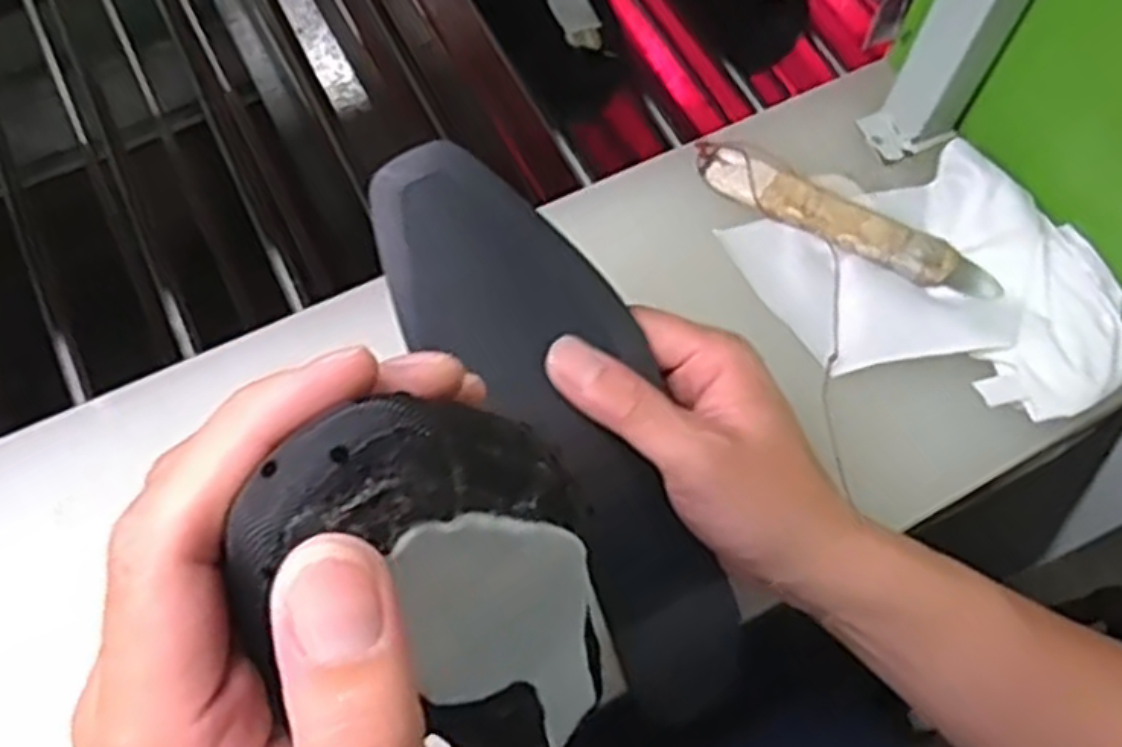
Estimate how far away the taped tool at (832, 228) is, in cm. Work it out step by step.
Edges: (697, 154), (997, 295)
Real size across the view ≈ 18.1 cm
Size in pixels = √((997 - 697)² + (295 - 154)²) = 331 px
Focal length ≈ 1000 px
Distance = focal length × real size / size in pixels = 1000 × 18.1 / 331 = 54.7 cm
